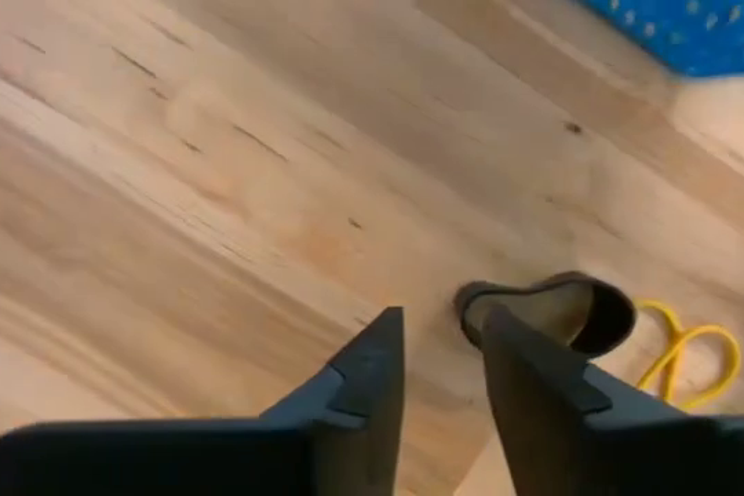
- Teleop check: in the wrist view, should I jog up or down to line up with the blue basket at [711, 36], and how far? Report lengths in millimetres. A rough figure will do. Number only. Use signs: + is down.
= -67
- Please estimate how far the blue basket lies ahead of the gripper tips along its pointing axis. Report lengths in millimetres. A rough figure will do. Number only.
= 37
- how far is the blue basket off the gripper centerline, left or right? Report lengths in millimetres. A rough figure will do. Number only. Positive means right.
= 72
